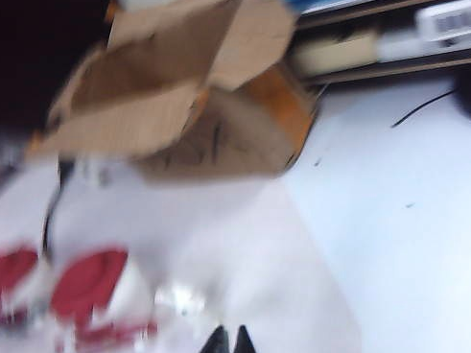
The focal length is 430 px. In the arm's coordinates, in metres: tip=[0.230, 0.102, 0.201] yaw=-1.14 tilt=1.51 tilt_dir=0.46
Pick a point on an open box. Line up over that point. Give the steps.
Open box: pixel (178, 102)
Spot straight below the gripper: below the picture
Error right in the picture ≈ -0.096 m
Error up in the picture ≈ 0.250 m
Picture right, in the arm's axes = (cos(yaw), sin(yaw)) = (cos(-1.14), sin(-1.14)) = (0.418, -0.909)
Picture up, in the arm's axes = (-sin(yaw), cos(yaw)) = (0.909, 0.418)
Move = error right × picture right + error up × picture up = -0.096 × (0.418, -0.909) + 0.250 × (0.909, 0.418) = (0.187, 0.192) m
Target = tip + move = (0.230, 0.102) + (0.187, 0.192) = (0.417, 0.294) m
Length of the move = √(0.187² + 0.192²) = 0.268 m
Lined up to begin with (within 0.02 m)? 0.268 ≥ 0.02, so no
